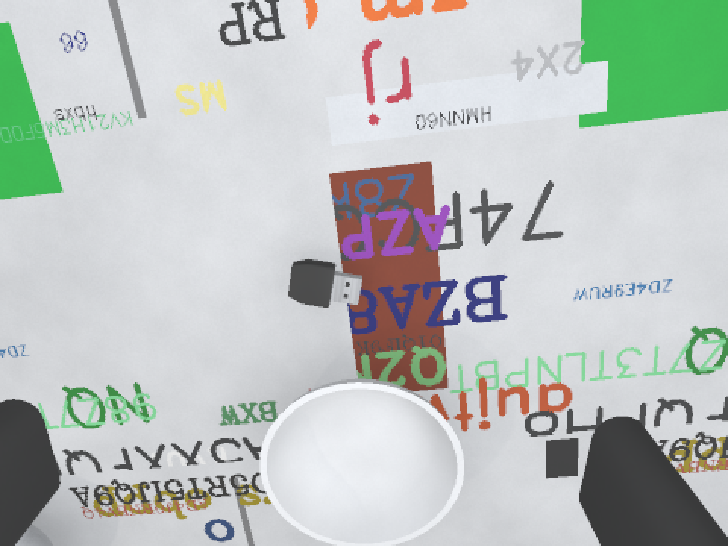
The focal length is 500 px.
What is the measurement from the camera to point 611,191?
20.0 cm

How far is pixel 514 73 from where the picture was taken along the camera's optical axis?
0.19 meters

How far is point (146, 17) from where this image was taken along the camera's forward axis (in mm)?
182

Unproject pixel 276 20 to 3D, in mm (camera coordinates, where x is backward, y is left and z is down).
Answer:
(-182, 32, -92)

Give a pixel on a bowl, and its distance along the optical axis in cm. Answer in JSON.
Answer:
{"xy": [361, 464], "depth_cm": 24.3}

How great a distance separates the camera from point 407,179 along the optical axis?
200 mm

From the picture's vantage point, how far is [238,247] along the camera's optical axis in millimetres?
211

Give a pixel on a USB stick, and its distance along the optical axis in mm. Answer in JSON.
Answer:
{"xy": [322, 284], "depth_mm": 208}

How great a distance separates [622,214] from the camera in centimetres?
20.3

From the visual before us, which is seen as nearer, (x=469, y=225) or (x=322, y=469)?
(x=469, y=225)

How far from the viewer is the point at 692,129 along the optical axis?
0.630 ft

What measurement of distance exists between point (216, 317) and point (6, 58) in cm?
12.7

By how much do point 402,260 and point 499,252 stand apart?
0.132 ft

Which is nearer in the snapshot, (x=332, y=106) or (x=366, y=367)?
(x=332, y=106)

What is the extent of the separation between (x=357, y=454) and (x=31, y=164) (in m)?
0.19

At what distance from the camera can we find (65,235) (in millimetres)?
211

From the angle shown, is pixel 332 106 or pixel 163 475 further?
pixel 163 475

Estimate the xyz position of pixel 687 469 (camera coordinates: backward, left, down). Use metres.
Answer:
(-0.244, -0.156, 0.095)

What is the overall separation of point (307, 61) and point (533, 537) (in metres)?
0.25
